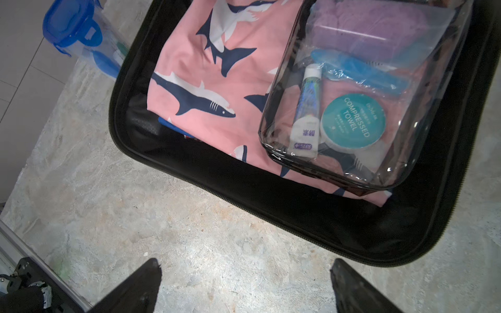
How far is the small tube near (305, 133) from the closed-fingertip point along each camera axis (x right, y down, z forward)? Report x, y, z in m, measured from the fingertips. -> 0.077, -0.089, 0.115
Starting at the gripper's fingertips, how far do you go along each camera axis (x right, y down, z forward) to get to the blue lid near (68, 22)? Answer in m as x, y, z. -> -0.237, -0.241, 0.150
